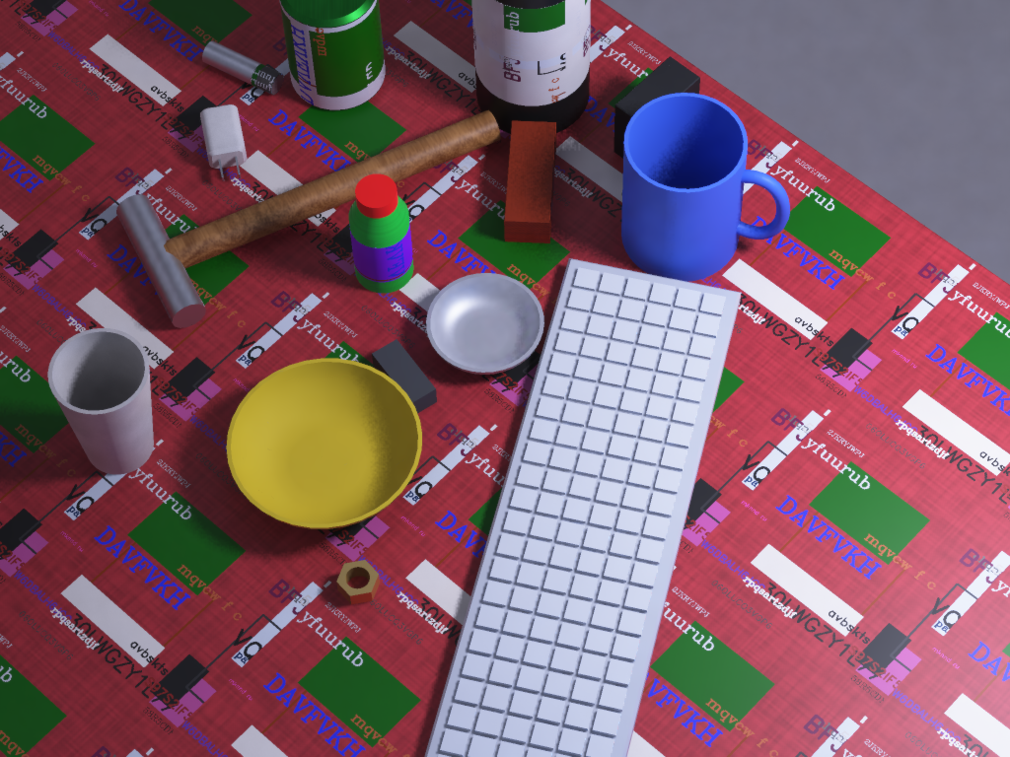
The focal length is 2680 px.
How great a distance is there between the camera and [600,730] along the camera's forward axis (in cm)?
178.3

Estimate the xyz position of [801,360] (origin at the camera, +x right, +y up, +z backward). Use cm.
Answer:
(21.6, 1.3, -195.1)

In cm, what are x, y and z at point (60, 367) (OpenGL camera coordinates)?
(-30.7, 0.8, -185.3)

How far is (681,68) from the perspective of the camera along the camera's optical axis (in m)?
2.016

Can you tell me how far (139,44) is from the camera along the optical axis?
2.115 metres

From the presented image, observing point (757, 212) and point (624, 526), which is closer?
point (624, 526)

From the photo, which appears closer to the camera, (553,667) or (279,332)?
(553,667)

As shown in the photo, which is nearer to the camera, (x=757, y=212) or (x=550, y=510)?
(x=550, y=510)

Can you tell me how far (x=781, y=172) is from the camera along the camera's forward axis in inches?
80.25

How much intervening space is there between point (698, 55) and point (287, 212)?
1.220m

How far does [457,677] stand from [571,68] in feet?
1.587

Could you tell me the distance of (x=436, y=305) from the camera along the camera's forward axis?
1.958m

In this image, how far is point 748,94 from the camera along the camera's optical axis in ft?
10.168

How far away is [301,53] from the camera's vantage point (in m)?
2.024

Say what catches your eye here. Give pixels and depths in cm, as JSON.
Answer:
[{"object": "keyboard", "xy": [588, 519], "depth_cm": 187.0}, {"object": "plug", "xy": [223, 137], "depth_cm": 203.7}]

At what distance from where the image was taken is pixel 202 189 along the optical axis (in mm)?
2041

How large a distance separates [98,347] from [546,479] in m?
0.327

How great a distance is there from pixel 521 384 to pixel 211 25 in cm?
41.6
